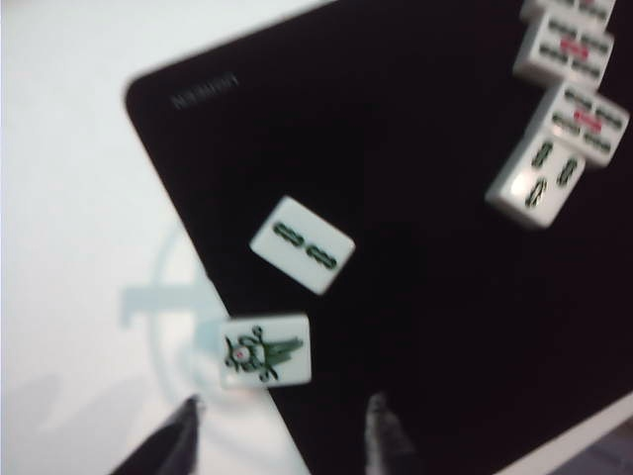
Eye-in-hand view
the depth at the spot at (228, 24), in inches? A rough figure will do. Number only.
10
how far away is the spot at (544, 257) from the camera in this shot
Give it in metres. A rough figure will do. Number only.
0.26
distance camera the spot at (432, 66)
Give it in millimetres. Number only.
261
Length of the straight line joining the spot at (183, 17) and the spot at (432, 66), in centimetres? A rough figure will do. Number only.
14
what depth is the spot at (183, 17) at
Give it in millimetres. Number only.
249
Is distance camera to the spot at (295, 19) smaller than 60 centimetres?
yes
